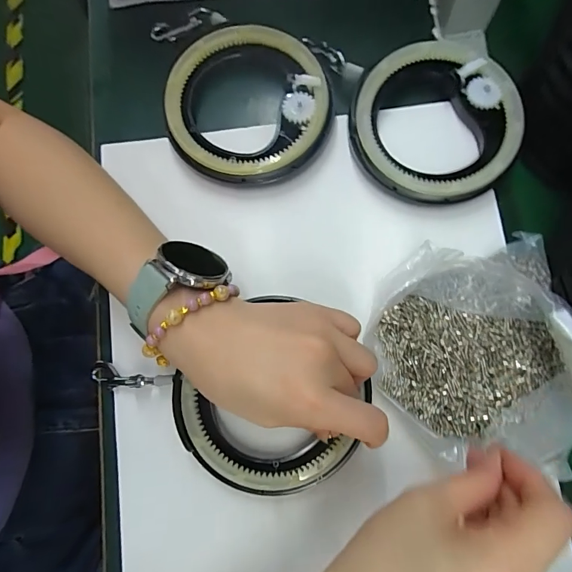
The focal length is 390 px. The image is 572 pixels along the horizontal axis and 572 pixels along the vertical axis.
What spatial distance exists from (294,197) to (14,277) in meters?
0.290

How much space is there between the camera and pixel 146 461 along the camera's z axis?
28.6cm

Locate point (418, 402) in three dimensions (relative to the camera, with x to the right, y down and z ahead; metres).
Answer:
(0.092, 0.082, 0.259)

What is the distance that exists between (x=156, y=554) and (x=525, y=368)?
28.9 cm

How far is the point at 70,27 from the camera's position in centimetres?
160.9

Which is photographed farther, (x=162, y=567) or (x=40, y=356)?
(x=40, y=356)

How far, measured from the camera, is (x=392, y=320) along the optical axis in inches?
10.76

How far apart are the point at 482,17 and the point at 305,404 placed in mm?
340

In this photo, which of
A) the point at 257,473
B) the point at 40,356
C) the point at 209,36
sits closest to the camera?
the point at 257,473

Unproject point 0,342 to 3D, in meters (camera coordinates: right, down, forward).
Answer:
(-0.253, 0.053, 0.359)

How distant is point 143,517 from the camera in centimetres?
27.5

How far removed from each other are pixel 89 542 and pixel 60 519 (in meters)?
0.041

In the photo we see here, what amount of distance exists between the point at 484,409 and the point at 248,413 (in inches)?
6.37

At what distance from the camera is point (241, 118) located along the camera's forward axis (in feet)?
1.103

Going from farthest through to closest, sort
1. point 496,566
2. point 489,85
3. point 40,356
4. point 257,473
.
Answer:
point 40,356, point 489,85, point 257,473, point 496,566

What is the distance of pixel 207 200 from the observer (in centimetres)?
32.8

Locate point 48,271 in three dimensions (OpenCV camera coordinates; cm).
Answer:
(-24.8, -1.2, 42.6)

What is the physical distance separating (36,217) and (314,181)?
0.192m

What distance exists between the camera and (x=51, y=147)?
0.271m

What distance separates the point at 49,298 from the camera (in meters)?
0.406

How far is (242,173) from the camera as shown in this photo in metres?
0.301

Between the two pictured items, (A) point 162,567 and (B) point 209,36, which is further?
(B) point 209,36

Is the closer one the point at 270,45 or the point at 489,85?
the point at 489,85
